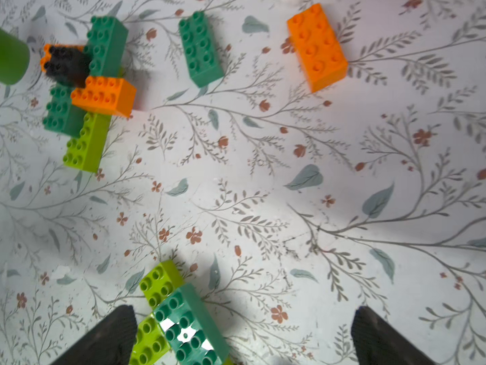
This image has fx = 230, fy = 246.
### With respect to the lime green brick at (162, 280), what is the relative position of the dark green studded plastic brick at (203, 62) along the camera's left/right, up/down and forward/back axes?
[A] left: 36 millimeters, down: 201 millimeters and forward: 14 millimeters
[B] right: 36 millimeters, down: 201 millimeters and forward: 14 millimeters
[C] right: 36 millimeters, up: 201 millimeters and forward: 14 millimeters
[D] left: 36 millimeters, up: 201 millimeters and forward: 14 millimeters
C

### For grasp planning: is the width of the dark green studded plastic brick at (203, 62) less than 14 millimeters?
[A] Yes
[B] No
B

